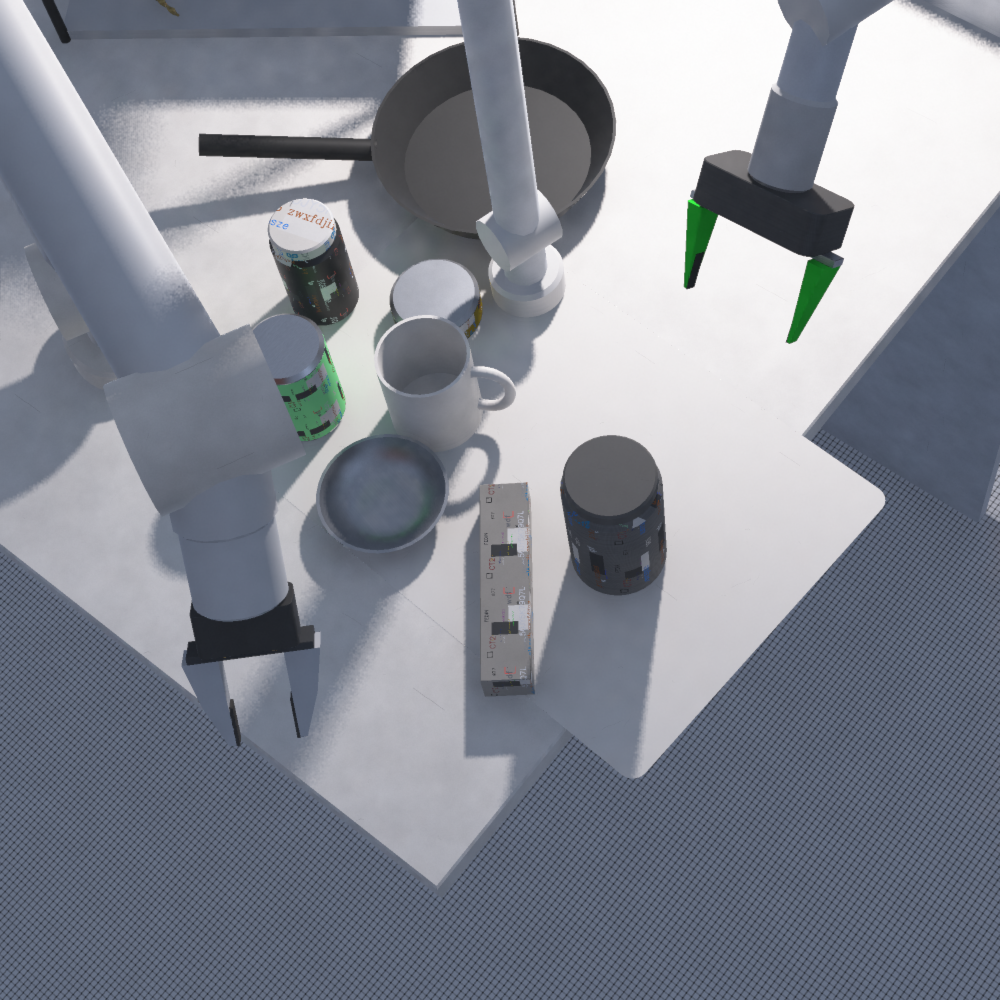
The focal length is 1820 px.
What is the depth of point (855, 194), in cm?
173.8
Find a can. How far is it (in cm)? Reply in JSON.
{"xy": [302, 373], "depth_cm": 158.2}
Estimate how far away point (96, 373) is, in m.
1.698
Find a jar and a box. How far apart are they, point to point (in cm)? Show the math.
Jar: pixel (614, 514), depth ≈ 144.3 cm
Box: pixel (506, 590), depth ≈ 154.7 cm
Gap in the image plane ≈ 10.8 cm
Depth gap = 154.7 - 144.3 = 10.4 cm
Straight-line distance = √(gap in the image plane² + depth gap²) = √(10.8² + 10.4²) = 15.0 cm
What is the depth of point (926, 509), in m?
2.621
